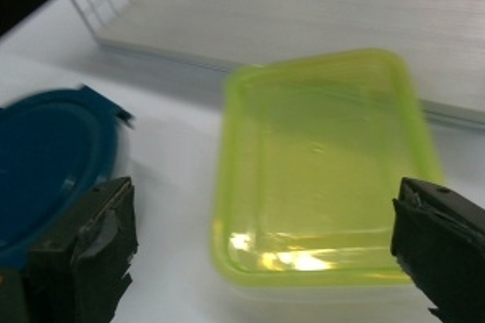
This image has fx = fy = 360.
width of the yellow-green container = 4 inches
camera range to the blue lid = 8 inches
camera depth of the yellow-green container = 8 inches
